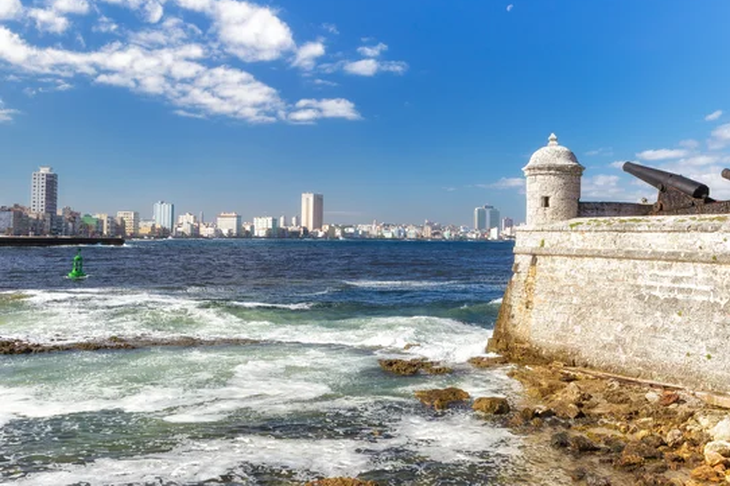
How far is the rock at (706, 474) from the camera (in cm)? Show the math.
Opposite edges: (690, 474), (722, 476)
Physical span ≈ 40.5 cm
Span in the image = √((722 − 690)² + (476 − 474)²) = 32 px
Focal length ≈ 590 px
Distance = focal length × physical span / span in the image = 590 × 40.5 / 32 = 746.7 cm
